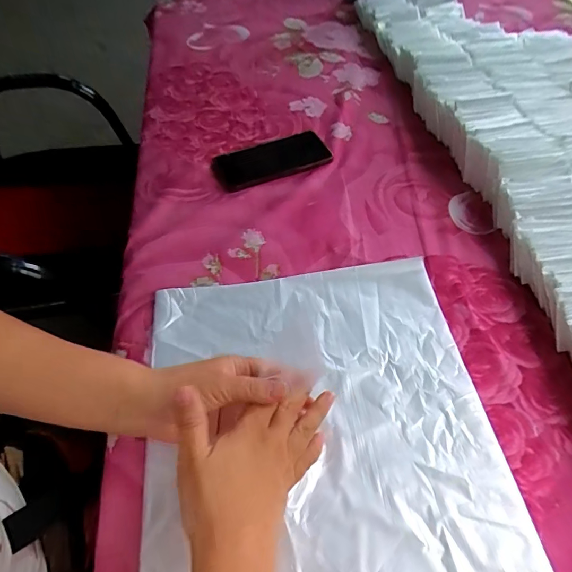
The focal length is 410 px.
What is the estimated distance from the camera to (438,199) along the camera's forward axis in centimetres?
54.2

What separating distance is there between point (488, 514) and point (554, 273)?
248 millimetres

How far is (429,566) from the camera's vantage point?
1.003ft

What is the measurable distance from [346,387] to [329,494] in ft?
0.32

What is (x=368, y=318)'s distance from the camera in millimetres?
437

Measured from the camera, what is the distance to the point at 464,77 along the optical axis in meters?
0.60

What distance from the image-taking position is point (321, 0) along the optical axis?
768 millimetres

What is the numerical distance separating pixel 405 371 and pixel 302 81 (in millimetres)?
521

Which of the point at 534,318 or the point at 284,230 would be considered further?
the point at 284,230

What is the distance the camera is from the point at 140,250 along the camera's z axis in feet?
1.64

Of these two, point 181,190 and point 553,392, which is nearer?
point 553,392

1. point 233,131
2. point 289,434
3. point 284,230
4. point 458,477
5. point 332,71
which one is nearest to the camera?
point 289,434

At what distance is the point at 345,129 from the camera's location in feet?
2.04

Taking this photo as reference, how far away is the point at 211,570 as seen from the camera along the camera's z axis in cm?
21.7

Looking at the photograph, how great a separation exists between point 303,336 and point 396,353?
0.312ft

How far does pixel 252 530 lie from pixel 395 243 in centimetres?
35.8

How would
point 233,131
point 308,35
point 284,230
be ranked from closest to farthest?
point 284,230
point 233,131
point 308,35

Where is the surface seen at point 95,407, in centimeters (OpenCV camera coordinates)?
(-14.1, 9.1, 30.1)

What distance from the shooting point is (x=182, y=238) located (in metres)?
0.51

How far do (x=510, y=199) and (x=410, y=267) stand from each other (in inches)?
6.11

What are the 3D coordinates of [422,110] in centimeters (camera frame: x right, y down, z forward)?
(21.3, -27.5, 63.5)

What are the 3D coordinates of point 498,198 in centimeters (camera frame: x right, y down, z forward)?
(26.7, -11.0, 50.9)
